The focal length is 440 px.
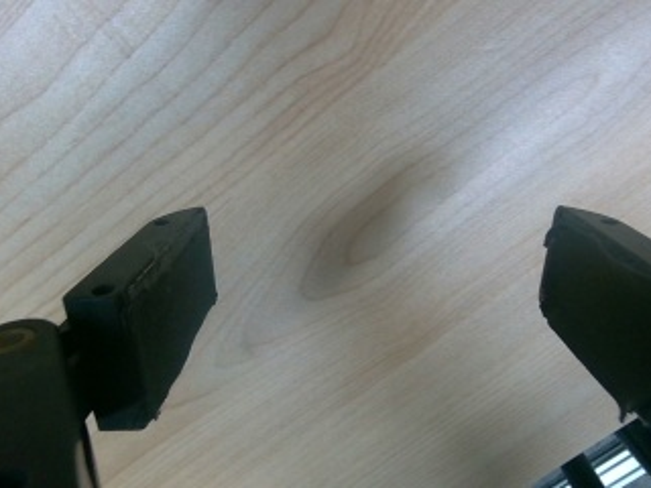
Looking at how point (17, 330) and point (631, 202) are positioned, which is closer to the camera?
point (17, 330)

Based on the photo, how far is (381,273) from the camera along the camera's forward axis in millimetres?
162

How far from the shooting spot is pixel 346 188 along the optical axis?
0.15 meters

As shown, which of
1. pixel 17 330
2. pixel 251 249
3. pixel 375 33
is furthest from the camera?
pixel 251 249

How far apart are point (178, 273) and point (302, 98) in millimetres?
82

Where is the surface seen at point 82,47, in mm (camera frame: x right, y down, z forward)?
(-79, -64, 148)

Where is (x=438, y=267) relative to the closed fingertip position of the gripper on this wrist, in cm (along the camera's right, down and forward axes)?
(2.6, 0.7, 5.0)

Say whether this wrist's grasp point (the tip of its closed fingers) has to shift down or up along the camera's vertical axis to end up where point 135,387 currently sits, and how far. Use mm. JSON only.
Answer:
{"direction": "down", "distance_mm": 22}

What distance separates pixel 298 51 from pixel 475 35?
0.06 metres

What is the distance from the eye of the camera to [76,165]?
158 millimetres

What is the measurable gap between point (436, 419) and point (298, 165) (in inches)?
4.56

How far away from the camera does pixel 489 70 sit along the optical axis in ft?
0.47

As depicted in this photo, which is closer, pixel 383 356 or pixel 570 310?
pixel 570 310

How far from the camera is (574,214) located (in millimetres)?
94

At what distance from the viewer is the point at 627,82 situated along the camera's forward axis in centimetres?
14.1

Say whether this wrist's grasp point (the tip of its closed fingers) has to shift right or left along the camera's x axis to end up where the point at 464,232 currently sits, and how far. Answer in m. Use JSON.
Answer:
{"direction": "right", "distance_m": 0.035}

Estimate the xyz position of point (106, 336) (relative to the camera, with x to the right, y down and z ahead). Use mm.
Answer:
(-35, 15, 73)

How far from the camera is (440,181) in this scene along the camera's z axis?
0.15 meters

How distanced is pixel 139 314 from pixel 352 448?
138mm

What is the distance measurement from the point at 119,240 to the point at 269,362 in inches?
2.85

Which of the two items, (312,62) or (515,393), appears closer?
(312,62)

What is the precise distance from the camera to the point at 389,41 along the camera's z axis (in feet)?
0.47

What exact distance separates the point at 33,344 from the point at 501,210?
139 millimetres

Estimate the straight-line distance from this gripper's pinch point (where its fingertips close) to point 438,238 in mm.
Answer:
54

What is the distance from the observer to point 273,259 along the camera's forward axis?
0.535ft

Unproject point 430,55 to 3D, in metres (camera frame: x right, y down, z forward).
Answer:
(0.034, -0.061, 0.142)

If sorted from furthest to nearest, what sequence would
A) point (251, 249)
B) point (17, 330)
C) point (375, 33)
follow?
point (251, 249), point (375, 33), point (17, 330)
